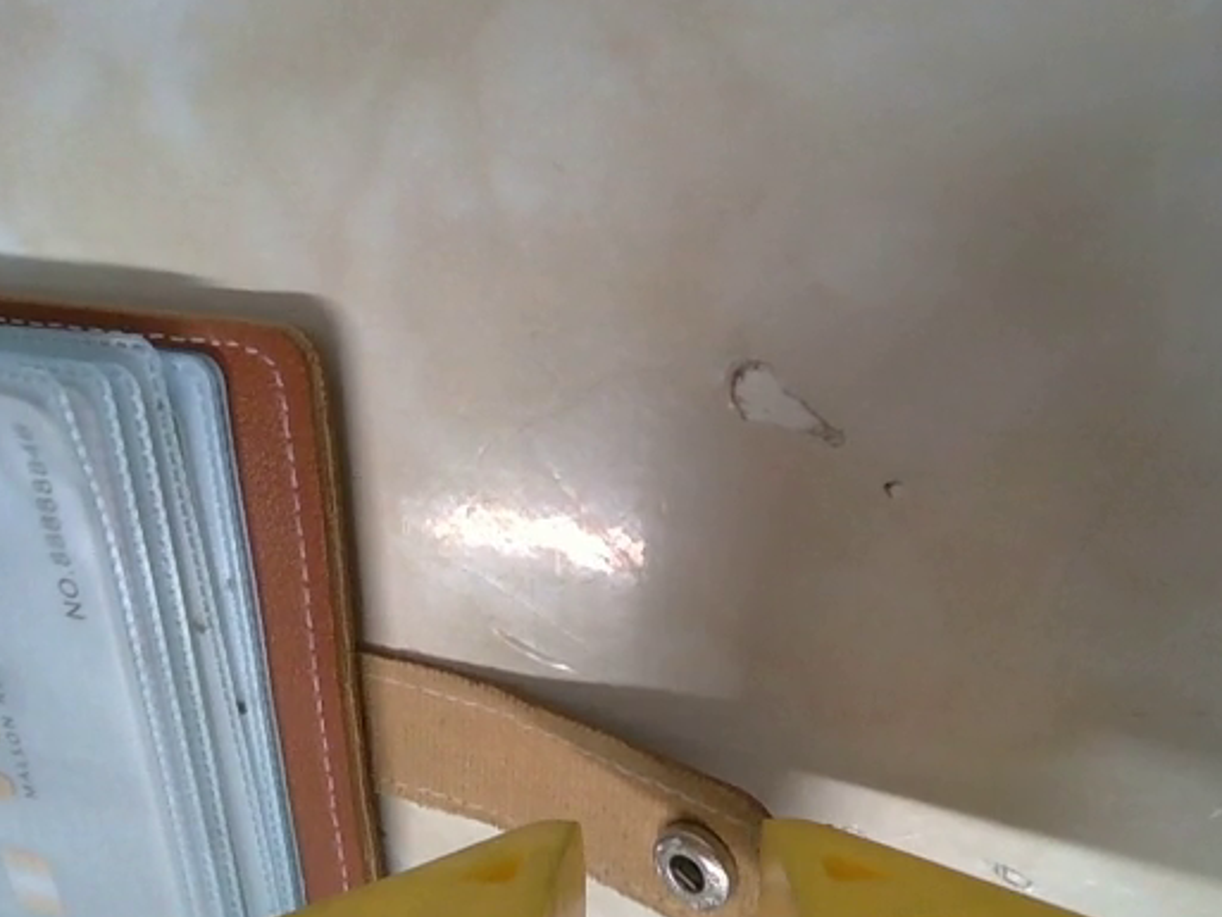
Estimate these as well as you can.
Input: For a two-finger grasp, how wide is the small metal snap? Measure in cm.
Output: 1.0 cm
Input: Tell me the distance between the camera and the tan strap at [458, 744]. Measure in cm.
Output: 11.6 cm
